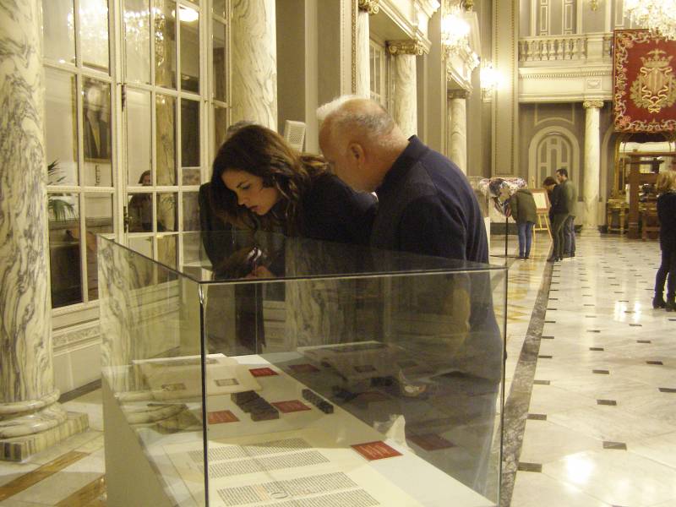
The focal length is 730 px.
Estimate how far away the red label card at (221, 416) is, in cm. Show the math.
Edges: (207, 422), (238, 418)
Actual span ≈ 5.4 cm
Span in the image = √((238 − 207)² + (422 − 418)²) = 31 px
Depth = focal length × actual span ÷ span in the image = 730 × 5.4 ÷ 31 = 127.2 cm
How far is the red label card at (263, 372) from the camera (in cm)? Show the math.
Edges: (250, 373), (276, 371)
Actual span ≈ 5.0 cm
Span in the image = √((276 − 250)² + (373 − 371)²) = 26 px
Depth = focal length × actual span ÷ span in the image = 730 × 5.0 ÷ 26 = 140.4 cm
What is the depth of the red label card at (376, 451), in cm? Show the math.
Edges: (351, 446), (402, 454)
Actual span ≈ 9.8 cm
Span in the image = √((402 − 351)² + (454 − 446)²) = 52 px
Depth = focal length × actual span ÷ span in the image = 730 × 9.8 ÷ 52 = 137.6 cm
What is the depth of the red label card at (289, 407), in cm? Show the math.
Edges: (272, 403), (310, 409)
Actual span ≈ 7.6 cm
Span in the image = √((310 − 272)² + (409 − 403)²) = 38 px
Depth = focal length × actual span ÷ span in the image = 730 × 7.6 ÷ 38 = 146.0 cm
